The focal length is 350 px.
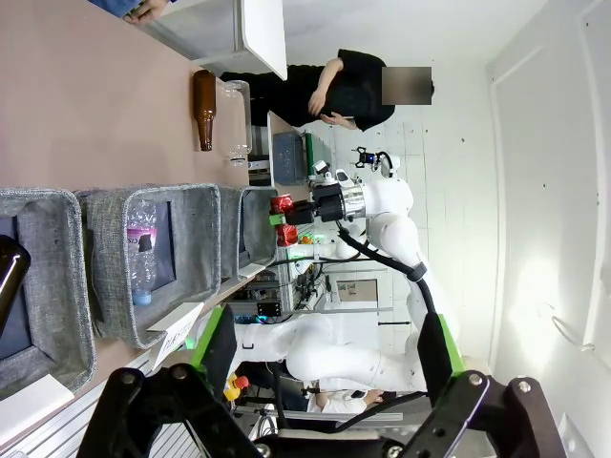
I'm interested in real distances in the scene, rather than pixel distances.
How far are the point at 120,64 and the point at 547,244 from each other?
131.92 inches

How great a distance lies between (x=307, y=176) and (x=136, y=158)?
1583 millimetres

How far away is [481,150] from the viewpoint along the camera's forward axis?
362.6 cm

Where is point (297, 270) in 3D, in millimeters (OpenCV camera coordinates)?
(-53, 235, 2233)

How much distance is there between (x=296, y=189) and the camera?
2.388m

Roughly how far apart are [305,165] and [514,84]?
2.550m

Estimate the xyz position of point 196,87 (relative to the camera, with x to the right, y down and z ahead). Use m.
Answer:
(-0.256, -0.344, 0.735)

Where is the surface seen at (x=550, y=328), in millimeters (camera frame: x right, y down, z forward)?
(2247, 868, 2537)

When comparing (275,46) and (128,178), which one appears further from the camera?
(275,46)

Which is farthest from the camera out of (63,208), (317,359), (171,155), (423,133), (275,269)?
(423,133)

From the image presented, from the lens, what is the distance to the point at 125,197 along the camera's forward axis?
391 mm

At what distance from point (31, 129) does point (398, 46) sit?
3.633 meters

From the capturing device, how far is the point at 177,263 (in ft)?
2.191

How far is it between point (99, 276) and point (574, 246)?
9.921 feet

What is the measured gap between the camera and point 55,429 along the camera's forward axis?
400mm

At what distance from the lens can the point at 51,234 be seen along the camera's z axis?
0.328 meters

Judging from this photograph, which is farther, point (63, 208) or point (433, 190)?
point (433, 190)

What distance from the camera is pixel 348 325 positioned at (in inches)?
93.85

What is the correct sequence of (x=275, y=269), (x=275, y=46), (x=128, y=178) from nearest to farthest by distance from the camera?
(x=128, y=178)
(x=275, y=46)
(x=275, y=269)

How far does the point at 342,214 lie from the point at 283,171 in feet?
4.239

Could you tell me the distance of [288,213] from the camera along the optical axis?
2.550 feet

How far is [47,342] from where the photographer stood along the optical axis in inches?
12.97

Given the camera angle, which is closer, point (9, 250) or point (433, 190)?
point (9, 250)
